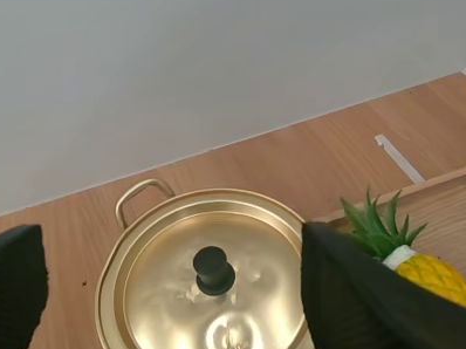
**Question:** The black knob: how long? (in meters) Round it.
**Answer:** 0.03 metres

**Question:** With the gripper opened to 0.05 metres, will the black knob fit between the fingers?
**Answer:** Yes

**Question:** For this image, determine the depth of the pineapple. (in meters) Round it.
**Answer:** 0.34 metres

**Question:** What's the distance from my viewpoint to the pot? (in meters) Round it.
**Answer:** 0.28 metres

